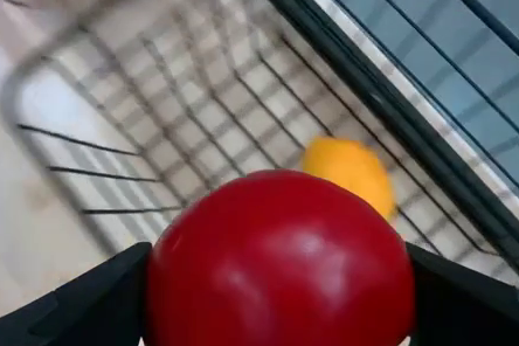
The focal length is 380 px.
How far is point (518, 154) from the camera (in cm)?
30.1
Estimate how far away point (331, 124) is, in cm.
31.0
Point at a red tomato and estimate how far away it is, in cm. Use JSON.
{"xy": [279, 290], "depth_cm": 7.3}
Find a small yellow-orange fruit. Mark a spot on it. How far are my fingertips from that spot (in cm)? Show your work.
Where the fingertips would meet: at (280, 262), depth ≈ 10.9 cm
Small yellow-orange fruit: at (347, 175), depth ≈ 24.7 cm
Ahead = object depth − fingertip depth = 24.7 − 10.9 = 13.8 cm
Right of the fingertips ≈ 5.7 cm
Down from the fingertips ≈ -3.3 cm
Distance = √(ahead² + right² + down²) = √(13.8² + 5.7² + (-3.3)²) = 15.3 cm
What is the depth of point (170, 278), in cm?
8.2
